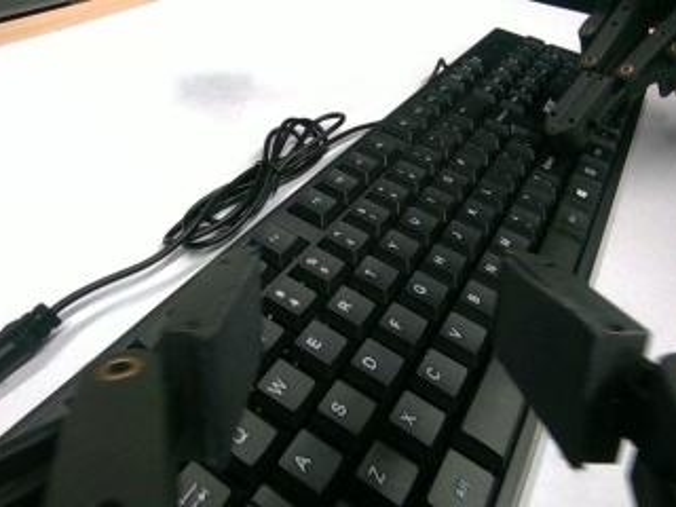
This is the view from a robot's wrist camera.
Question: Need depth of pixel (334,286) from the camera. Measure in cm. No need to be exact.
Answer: 17

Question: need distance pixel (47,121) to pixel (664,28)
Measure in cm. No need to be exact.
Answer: 34

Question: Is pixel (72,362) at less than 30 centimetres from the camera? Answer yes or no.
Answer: yes

